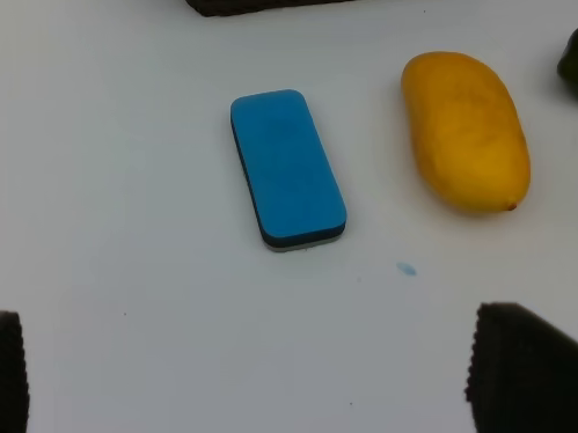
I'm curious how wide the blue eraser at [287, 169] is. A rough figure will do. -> 50 mm
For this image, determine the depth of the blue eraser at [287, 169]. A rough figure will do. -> 416 mm
